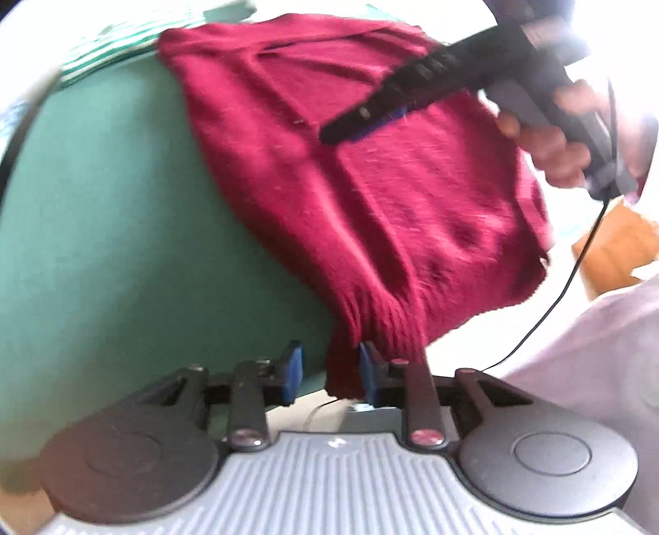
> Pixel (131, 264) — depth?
6.9 inches
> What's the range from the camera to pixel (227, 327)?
6.7 inches
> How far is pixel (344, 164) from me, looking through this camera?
8.5 inches
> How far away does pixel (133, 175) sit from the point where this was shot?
8.3 inches
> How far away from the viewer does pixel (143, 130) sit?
9.4 inches
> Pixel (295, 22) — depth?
14.2 inches
